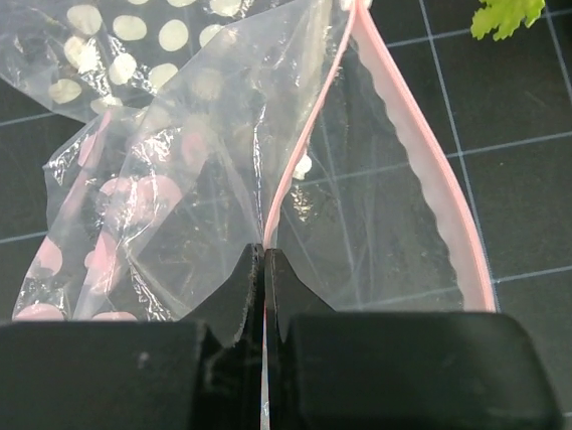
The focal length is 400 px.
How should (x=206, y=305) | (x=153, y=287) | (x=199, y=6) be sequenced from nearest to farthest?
(x=206, y=305), (x=153, y=287), (x=199, y=6)

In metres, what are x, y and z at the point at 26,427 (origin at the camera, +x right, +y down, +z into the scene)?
(-0.019, 0.016, 0.029)

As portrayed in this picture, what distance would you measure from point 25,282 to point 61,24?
234 mm

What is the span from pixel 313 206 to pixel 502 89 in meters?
0.19

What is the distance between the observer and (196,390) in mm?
35

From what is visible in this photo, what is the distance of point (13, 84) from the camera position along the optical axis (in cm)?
34.8

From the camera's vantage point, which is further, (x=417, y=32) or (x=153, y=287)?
(x=417, y=32)

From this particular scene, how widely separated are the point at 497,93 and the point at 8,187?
1.440 feet

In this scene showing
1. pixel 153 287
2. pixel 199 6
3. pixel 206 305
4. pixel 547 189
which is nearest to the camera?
pixel 206 305

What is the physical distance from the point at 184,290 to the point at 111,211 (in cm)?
8.8

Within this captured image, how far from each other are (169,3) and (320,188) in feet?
0.72

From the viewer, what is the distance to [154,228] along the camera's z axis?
12.09 inches

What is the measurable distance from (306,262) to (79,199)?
200 mm

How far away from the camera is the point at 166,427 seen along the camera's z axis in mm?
29

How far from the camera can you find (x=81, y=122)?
1.142 feet

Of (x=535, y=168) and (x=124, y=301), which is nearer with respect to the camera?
(x=124, y=301)

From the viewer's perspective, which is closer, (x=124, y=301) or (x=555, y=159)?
(x=124, y=301)

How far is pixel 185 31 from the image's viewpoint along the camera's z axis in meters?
0.35

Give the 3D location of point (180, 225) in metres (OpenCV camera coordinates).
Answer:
(-0.083, 0.008, 0.308)

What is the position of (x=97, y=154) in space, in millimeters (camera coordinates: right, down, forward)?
(-163, -52, 334)

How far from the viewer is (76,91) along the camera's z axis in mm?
346

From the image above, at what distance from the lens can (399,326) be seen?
0.113ft

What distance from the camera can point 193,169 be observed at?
0.31 m
